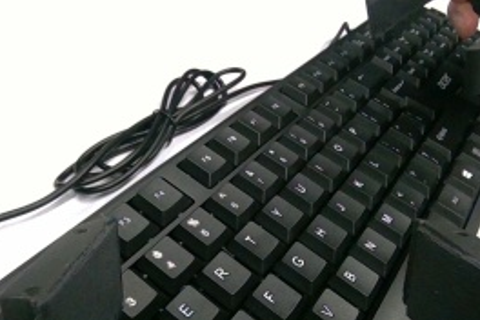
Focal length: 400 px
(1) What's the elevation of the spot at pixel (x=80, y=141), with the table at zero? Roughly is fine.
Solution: 0 inches.
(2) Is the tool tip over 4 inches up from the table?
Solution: No.
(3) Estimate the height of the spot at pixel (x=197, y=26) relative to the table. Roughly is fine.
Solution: 0 inches.
